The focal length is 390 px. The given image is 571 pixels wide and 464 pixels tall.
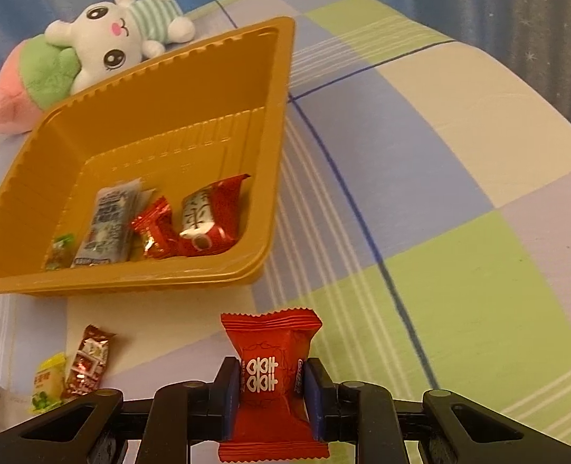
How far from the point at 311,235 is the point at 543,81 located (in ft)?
3.840

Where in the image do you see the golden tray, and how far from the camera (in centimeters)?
(113, 284), 17.3 centimeters

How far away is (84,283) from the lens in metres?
0.179

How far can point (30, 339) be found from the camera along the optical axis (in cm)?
26.1

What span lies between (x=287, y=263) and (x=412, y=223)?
75 millimetres

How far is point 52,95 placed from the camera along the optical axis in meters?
0.442

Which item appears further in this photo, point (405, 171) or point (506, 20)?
point (506, 20)

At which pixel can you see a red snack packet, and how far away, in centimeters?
(269,347), 13.7 centimeters

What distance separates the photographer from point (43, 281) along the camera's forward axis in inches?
7.58

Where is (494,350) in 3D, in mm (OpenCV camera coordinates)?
(98, 53, 160)

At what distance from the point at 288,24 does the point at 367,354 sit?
22.6 centimetres

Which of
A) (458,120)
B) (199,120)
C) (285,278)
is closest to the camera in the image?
(285,278)

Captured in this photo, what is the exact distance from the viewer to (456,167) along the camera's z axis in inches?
9.00

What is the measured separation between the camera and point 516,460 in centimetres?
5.3

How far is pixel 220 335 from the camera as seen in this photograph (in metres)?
0.212

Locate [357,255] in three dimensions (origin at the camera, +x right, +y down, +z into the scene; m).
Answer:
(0.040, 0.012, 0.215)

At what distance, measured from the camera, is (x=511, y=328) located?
162 millimetres

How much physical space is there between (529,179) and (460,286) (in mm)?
87

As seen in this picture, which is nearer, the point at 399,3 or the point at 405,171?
the point at 405,171
